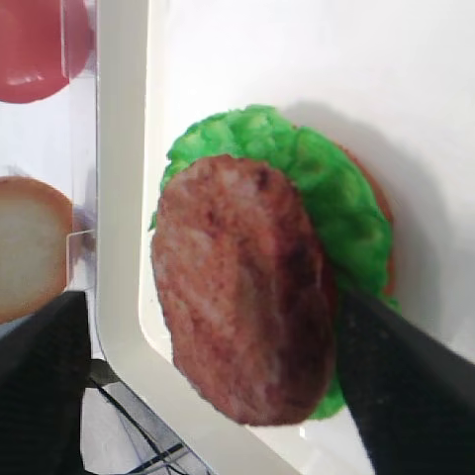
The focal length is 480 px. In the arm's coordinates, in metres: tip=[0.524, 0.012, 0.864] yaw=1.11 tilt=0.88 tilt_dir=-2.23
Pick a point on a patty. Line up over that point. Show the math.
Patty: pixel (237, 252)
Spot straight below the gripper: (257, 305)
Error right in the image ~ -0.009 m
Error up in the image ~ 0.013 m
Image right, in the arm's axes = (cos(yaw), sin(yaw)) = (cos(1.11), sin(1.11)) = (0.445, 0.896)
Image up, in the arm's axes = (-sin(yaw), cos(yaw)) = (-0.896, 0.445)
Move = error right * image right + error up * image up = -0.009 * (0.445, 0.896) + 0.013 * (-0.896, 0.445) = (-0.016, -0.002) m
New position = tip + move = (0.524, 0.012) + (-0.016, -0.002) = (0.508, 0.010) m
Length of the move = sqrt((-0.016)**2 + (-0.002)**2) = 0.016 m
Already lined up (within 0.02 m)? 0.016 < 0.02, so yes
